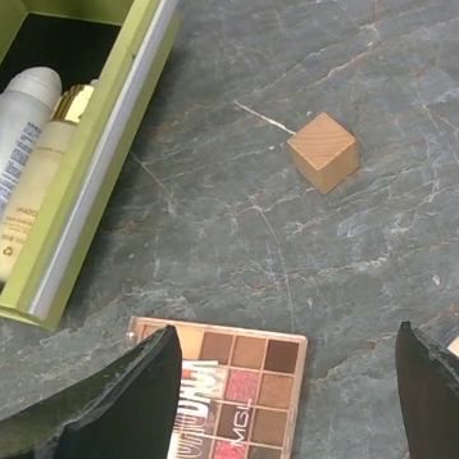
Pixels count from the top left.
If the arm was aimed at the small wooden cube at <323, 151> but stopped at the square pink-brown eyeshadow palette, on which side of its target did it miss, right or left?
left
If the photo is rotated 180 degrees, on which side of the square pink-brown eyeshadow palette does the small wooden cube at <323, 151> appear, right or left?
left
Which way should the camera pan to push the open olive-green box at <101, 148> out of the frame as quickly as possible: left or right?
right
